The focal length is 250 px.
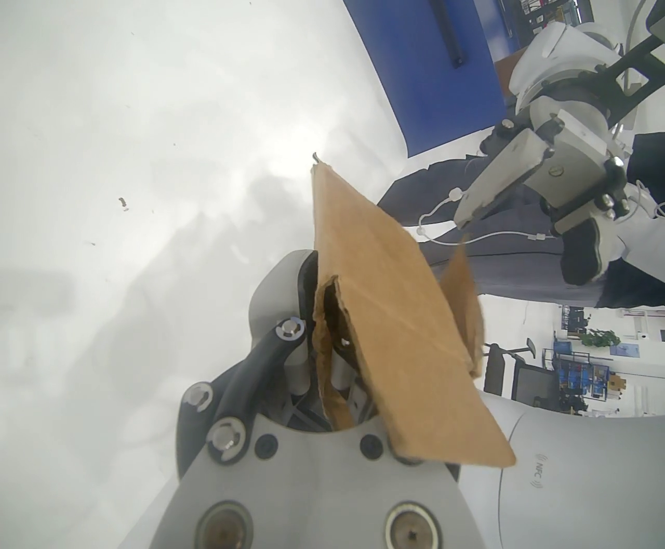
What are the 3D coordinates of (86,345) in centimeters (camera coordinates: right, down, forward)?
(-19.4, 5.8, 19.3)

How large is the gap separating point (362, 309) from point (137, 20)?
0.357 m

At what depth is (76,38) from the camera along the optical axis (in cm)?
18.5

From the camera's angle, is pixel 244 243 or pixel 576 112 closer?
pixel 576 112

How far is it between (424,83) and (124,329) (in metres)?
0.648

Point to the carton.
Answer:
[394, 332]

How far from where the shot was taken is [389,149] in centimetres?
50.9

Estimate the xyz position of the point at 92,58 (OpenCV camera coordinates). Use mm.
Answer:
(-205, -191, 195)

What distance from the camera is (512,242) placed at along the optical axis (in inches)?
24.50

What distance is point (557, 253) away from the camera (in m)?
0.537

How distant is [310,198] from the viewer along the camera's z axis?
1.181 ft

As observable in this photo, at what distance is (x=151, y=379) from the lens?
22.3cm

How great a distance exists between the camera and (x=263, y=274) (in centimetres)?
30.5

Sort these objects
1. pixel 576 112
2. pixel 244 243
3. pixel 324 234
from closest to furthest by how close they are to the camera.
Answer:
pixel 324 234 < pixel 576 112 < pixel 244 243

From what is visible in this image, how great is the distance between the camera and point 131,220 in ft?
0.714

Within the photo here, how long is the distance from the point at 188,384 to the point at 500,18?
3.987ft

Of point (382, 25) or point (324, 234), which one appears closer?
point (324, 234)

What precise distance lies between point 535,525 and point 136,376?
1.471ft
